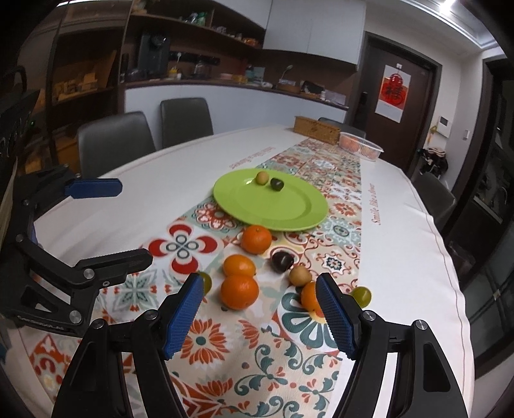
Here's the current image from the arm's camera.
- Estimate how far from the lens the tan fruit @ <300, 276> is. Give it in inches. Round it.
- 9 in
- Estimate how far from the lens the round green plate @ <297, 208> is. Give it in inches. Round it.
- 15 in
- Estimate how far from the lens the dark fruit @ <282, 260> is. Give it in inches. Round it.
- 9 in
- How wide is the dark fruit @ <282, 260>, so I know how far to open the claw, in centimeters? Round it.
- 3 cm
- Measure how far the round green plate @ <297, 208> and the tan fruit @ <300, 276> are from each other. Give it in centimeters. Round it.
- 17 cm
